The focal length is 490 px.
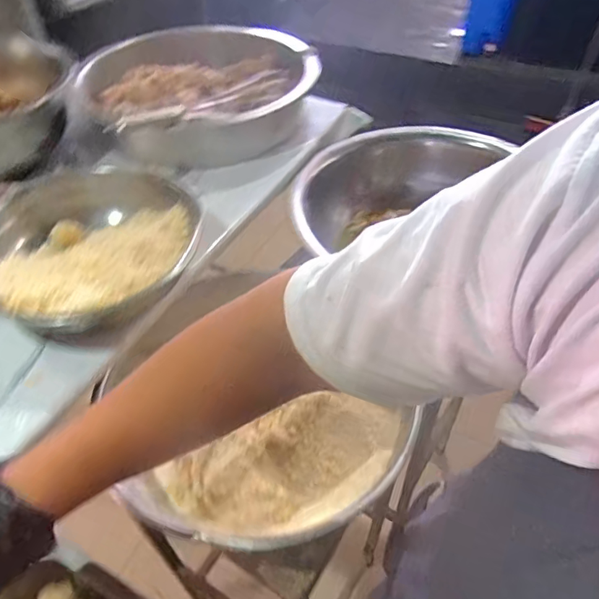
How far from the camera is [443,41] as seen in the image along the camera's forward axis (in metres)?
2.08

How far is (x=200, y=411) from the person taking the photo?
331 millimetres

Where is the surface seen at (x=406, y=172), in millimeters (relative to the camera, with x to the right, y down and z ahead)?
(177, -210, 803)

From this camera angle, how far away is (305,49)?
0.79 m

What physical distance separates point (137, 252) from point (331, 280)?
317 millimetres

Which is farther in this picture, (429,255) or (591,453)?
(429,255)

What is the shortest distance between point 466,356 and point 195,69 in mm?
703

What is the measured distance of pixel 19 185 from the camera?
659mm

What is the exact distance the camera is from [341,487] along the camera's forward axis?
0.46m

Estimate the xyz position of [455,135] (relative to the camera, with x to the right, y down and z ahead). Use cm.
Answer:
(25.6, -26.9, 79.9)

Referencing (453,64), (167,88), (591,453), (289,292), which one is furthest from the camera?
(453,64)

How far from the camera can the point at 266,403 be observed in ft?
1.13

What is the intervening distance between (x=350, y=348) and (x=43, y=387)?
333mm

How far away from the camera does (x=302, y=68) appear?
2.600 ft

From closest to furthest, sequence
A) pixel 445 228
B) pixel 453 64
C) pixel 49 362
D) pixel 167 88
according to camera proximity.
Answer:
pixel 445 228 < pixel 49 362 < pixel 167 88 < pixel 453 64

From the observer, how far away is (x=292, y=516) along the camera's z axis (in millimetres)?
460

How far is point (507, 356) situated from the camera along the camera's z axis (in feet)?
0.66

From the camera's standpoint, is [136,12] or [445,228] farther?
[136,12]

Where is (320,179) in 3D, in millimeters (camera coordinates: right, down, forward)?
(33, -194, 785)

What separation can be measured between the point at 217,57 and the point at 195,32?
2.27 inches

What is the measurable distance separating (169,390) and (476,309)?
20.9 cm

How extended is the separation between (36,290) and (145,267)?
4.30 inches

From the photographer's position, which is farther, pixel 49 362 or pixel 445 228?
pixel 49 362
